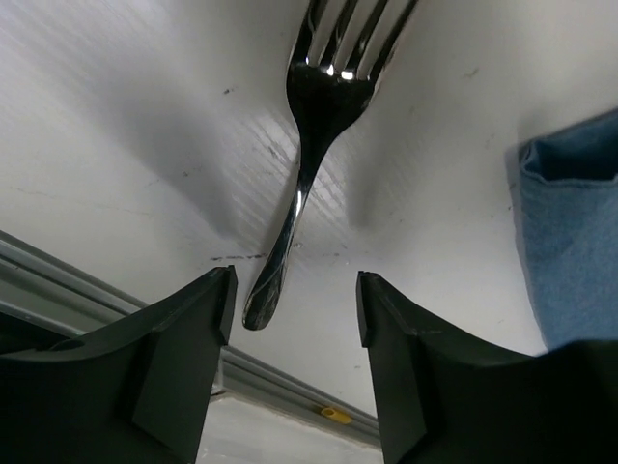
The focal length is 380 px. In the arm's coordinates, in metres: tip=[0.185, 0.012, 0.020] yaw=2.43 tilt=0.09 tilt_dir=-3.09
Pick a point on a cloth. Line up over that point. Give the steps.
Cloth: pixel (567, 166)
Spot straight below the gripper: (292, 252)
Gap right in the image ≈ 0.088 m
Gap up in the image ≈ 0.048 m
Image right, in the arm's axes = (cos(yaw), sin(yaw)) = (cos(2.43), sin(2.43)) = (-0.757, 0.653)
Image up, in the arm's axes = (-sin(yaw), cos(yaw)) = (-0.653, -0.757)
Move = gap right × image right + gap up × image up = 0.088 × (-0.757, 0.653) + 0.048 × (-0.653, -0.757) = (-0.098, 0.021) m
Goal = tip + move = (0.185, 0.012) + (-0.098, 0.021) = (0.087, 0.033) m
Length of the move = √((-0.098)² + 0.021²) = 0.100 m
Lined up before the move (within 0.02 m)? 0.100 ≥ 0.02, so no
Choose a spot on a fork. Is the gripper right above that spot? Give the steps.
Fork: pixel (326, 97)
Spot straight below the gripper: (292, 252)
Gap right in the image ≈ 0.012 m
Gap up in the image ≈ 0.069 m
Image right, in the arm's axes = (cos(yaw), sin(yaw)) = (cos(2.43), sin(2.43)) = (-0.757, 0.653)
Image up, in the arm's axes = (-sin(yaw), cos(yaw)) = (-0.653, -0.757)
Move = gap right × image right + gap up × image up = 0.012 × (-0.757, 0.653) + 0.069 × (-0.653, -0.757) = (-0.054, -0.044) m
Goal = tip + move = (0.185, 0.012) + (-0.054, -0.044) = (0.131, -0.032) m
Length of the move = √((-0.054)² + (-0.044)²) = 0.070 m
Lined up (within 0.02 m)? 0.070 ≥ 0.02, so no
